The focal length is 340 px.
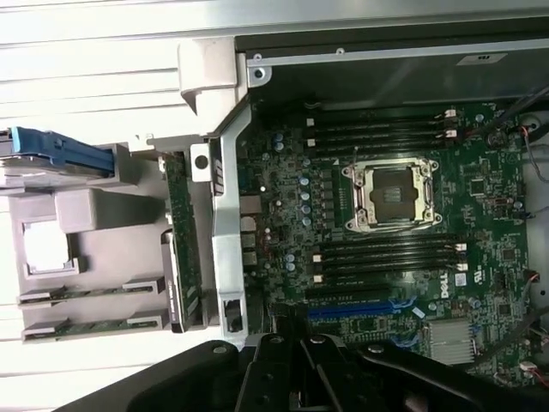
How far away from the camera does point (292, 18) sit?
0.364 meters

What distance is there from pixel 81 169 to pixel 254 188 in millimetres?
159

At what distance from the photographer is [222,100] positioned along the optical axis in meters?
0.206

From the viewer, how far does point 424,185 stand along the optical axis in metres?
0.353

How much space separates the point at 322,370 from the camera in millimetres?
88

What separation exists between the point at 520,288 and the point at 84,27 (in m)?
0.553

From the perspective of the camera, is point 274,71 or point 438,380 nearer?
point 438,380

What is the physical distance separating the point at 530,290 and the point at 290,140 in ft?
0.994

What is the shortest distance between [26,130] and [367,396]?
23.9cm

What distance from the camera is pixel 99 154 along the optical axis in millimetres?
302

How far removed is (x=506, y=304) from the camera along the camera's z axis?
0.359 metres

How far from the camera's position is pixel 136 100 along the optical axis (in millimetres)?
368

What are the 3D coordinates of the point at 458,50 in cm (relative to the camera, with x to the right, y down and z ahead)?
(11.4, -9.9, 20.6)

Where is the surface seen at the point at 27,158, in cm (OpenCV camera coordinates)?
(-16.5, -3.5, 22.3)

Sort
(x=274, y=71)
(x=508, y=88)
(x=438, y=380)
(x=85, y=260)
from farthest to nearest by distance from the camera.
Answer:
(x=85, y=260), (x=508, y=88), (x=274, y=71), (x=438, y=380)

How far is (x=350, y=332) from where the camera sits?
35.9cm

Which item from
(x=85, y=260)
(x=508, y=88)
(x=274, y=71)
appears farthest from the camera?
(x=85, y=260)

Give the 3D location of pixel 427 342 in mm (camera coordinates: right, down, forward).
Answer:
(165, 142, 359)

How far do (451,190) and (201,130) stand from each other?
279 mm

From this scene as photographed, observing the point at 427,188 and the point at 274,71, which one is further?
the point at 427,188

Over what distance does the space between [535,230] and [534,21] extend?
23.6 cm

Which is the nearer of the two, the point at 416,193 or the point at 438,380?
the point at 438,380

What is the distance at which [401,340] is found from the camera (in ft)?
1.174
